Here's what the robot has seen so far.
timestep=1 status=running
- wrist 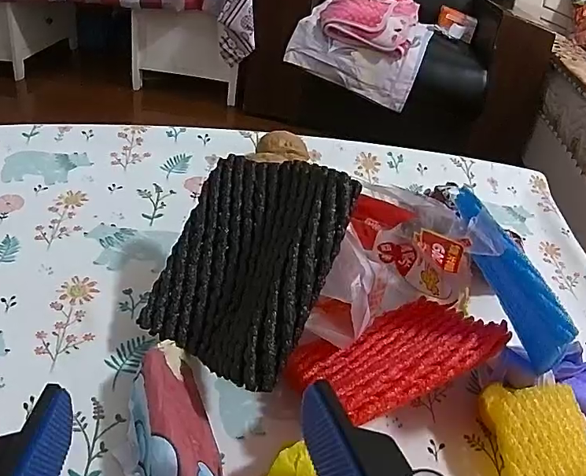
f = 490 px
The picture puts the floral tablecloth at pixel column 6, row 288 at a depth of 0.222m.
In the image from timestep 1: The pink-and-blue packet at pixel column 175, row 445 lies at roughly 0.152m from the camera.
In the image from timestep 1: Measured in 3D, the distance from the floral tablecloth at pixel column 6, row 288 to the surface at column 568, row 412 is 0.291m.
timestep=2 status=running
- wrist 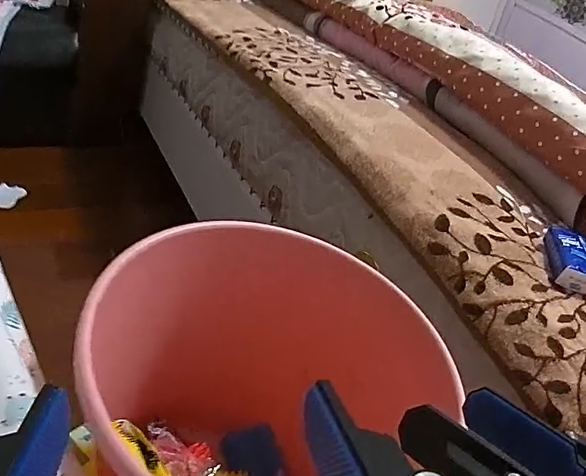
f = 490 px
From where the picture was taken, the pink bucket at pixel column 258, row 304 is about 0.359m away.
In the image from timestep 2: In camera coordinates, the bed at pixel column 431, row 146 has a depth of 0.645m.
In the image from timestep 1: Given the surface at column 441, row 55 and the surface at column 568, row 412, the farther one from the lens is the surface at column 441, row 55.
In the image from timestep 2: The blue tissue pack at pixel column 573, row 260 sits 0.455m from the camera.
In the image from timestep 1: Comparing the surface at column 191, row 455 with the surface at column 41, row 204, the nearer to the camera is the surface at column 191, row 455.
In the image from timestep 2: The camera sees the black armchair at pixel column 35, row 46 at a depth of 1.034m.
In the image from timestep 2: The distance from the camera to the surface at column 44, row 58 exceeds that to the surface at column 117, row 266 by 0.803m.
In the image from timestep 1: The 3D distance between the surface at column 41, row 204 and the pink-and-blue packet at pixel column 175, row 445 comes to 0.201m.
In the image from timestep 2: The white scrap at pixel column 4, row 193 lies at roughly 1.022m from the camera.
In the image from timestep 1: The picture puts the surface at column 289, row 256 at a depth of 0.184m.
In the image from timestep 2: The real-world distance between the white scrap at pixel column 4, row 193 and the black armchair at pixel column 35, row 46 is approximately 0.389m.
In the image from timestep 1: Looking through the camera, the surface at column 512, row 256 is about 0.200m away.
